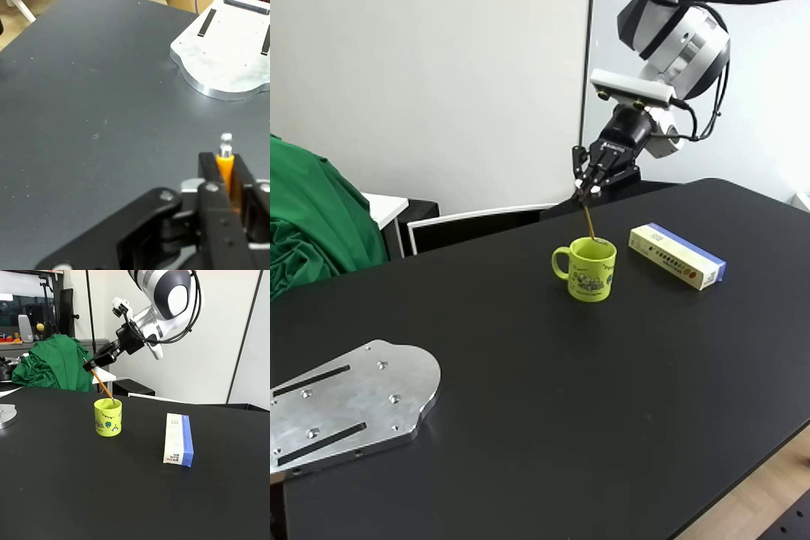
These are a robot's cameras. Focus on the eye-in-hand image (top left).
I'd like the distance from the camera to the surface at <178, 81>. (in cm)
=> 51.1 centimeters
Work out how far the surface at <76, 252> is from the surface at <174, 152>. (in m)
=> 0.341 meters
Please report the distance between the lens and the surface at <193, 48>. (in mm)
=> 532 millimeters
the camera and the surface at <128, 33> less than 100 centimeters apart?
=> Yes
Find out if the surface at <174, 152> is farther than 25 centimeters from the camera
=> Yes
